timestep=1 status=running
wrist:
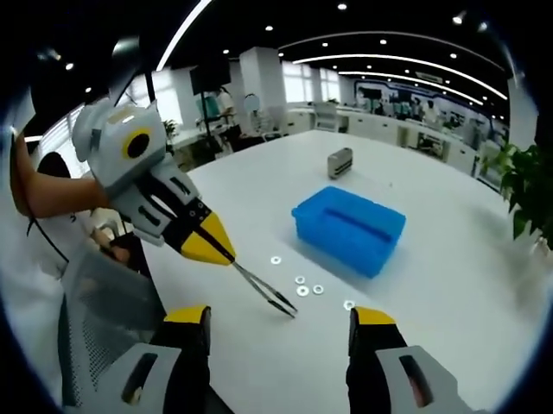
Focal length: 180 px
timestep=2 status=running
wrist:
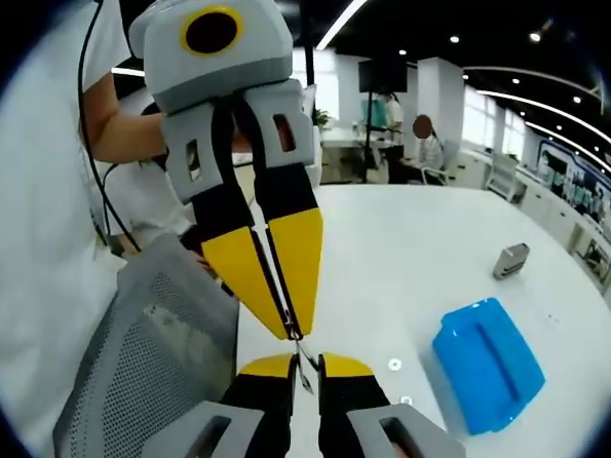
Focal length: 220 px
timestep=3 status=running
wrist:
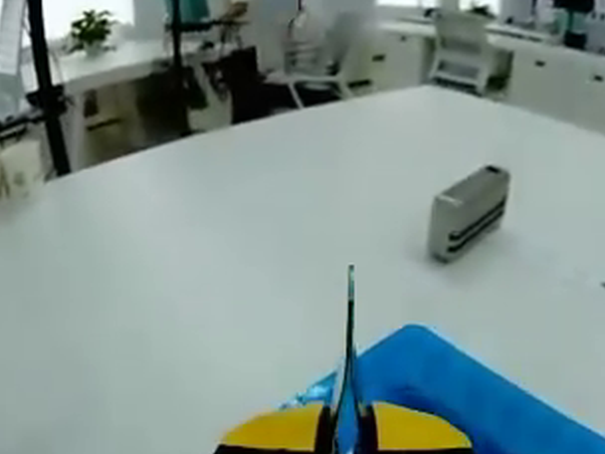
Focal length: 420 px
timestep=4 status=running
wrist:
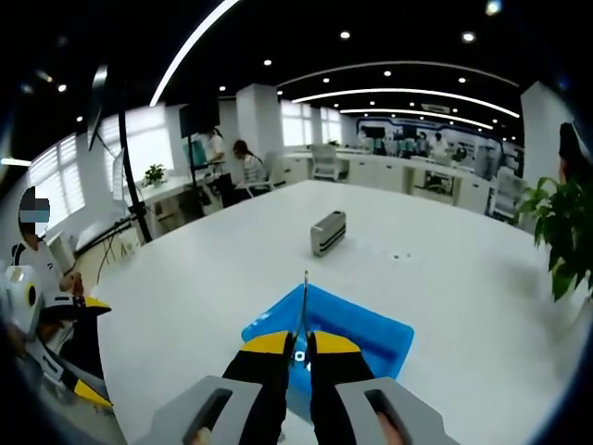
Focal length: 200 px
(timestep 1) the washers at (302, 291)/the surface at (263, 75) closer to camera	The washers at (302, 291)
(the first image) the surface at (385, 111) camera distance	3.86m
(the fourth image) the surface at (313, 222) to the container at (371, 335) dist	0.41m
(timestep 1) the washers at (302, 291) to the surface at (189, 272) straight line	0.19m
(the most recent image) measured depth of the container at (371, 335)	0.22m
